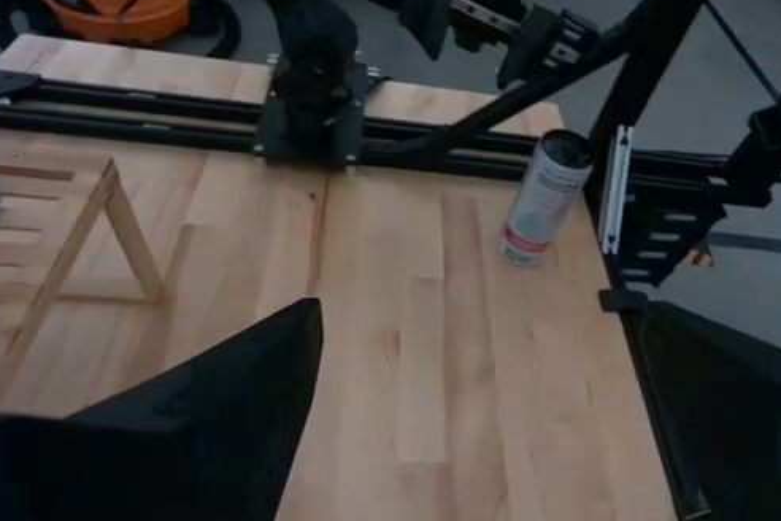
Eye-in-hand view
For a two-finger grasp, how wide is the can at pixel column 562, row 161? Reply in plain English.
The real-world width of the can at pixel column 562, row 161 is close to 2.1 in.
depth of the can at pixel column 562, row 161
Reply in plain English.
The camera is separated from the can at pixel column 562, row 161 by 18.8 in.
